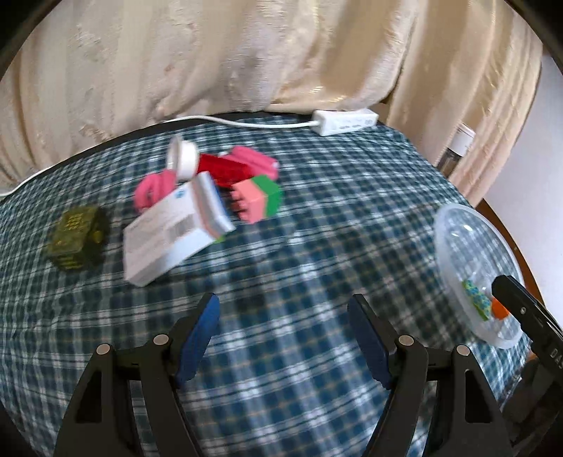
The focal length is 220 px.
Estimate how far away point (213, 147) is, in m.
0.302
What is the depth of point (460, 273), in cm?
21.2
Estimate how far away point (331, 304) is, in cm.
17.6
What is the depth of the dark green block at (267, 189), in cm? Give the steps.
Actual size ~ 4.1 cm
Edge pixels: (262, 175), (276, 212)
Size in pixels = sqrt((276 - 262)**2 + (212 - 175)**2) = 40 px
Distance = focal length * actual size / size in pixels = 220 * 4.1 / 40 = 22.5 cm
